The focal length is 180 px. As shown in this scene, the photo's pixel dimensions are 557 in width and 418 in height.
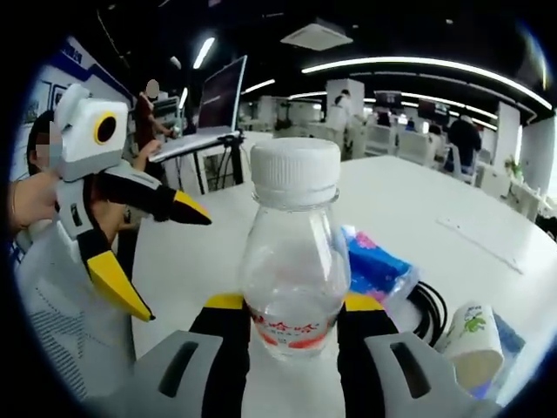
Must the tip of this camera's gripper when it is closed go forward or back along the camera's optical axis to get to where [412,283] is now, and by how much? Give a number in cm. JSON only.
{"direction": "forward", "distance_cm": 3.1}

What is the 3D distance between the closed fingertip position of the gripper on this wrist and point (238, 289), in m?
0.12

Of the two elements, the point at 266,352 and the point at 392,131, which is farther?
the point at 392,131

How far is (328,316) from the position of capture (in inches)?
2.98

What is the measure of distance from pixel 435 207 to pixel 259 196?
505 mm

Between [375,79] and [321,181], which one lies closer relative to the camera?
[321,181]

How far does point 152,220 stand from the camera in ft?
1.15

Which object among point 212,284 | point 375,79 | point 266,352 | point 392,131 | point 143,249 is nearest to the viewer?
point 266,352

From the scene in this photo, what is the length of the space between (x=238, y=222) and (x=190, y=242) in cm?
10.2

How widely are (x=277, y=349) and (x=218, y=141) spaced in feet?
1.59

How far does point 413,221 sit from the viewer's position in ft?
1.08

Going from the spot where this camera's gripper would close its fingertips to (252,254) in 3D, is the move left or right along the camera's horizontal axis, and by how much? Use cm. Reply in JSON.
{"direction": "left", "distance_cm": 2.6}

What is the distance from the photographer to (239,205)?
15.86 inches

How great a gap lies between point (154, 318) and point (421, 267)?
37.3cm

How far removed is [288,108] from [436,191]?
551.3cm

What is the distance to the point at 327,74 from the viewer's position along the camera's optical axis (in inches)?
176.71

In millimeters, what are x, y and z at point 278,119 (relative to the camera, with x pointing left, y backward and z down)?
(340, -5156, -2818)

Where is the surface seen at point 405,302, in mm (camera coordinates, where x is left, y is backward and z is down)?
(-139, -171, 109)

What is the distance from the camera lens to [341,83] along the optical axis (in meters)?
4.37

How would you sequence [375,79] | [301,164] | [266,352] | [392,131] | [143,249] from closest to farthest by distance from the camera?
[301,164] < [266,352] < [143,249] < [392,131] < [375,79]

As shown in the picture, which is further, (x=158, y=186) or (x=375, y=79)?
(x=375, y=79)

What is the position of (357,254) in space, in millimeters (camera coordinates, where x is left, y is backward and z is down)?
(-80, -207, 51)

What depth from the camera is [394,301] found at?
0.488ft

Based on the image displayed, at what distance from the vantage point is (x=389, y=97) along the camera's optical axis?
8.337 feet

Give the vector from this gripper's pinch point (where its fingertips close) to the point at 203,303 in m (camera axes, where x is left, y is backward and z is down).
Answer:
(0.116, -0.058, 0.055)

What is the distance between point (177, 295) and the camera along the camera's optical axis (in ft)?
0.62

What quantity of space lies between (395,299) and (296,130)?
218.91 inches
